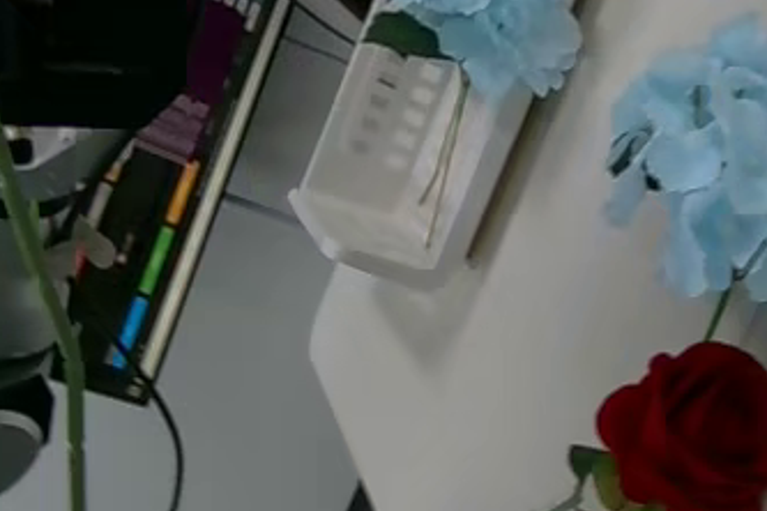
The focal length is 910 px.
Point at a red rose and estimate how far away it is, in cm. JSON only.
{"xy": [712, 438], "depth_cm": 37.4}
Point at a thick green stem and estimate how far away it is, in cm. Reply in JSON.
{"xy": [570, 505], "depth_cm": 53.3}
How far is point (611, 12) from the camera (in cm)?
70.0
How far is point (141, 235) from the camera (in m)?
2.072
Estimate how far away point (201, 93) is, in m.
2.086
